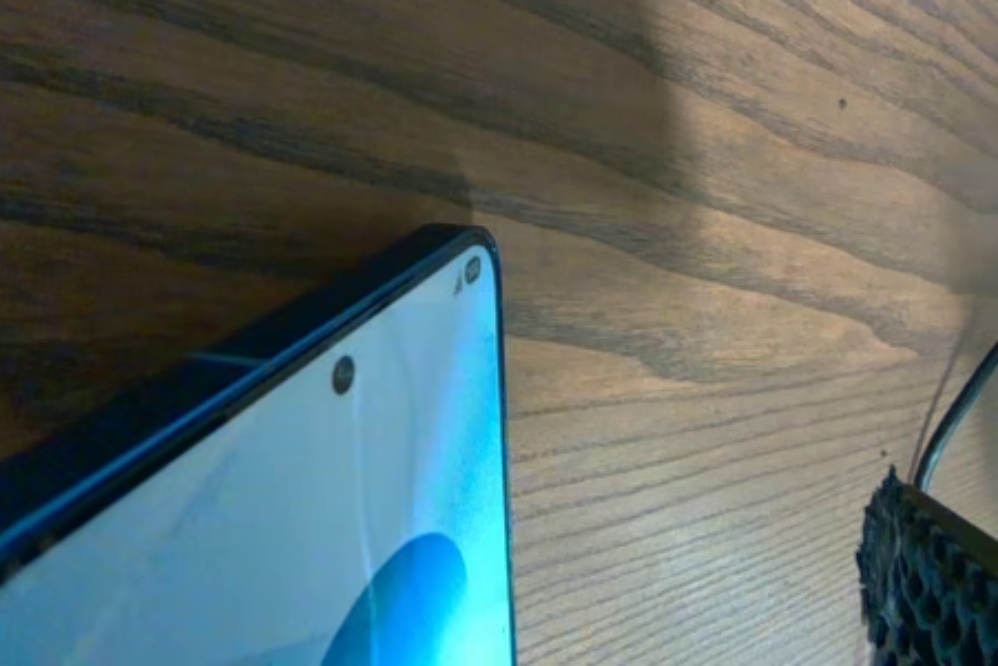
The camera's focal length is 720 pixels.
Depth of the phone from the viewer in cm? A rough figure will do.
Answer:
6 cm
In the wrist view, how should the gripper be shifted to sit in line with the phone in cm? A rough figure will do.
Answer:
left by 3 cm, then up by 2 cm
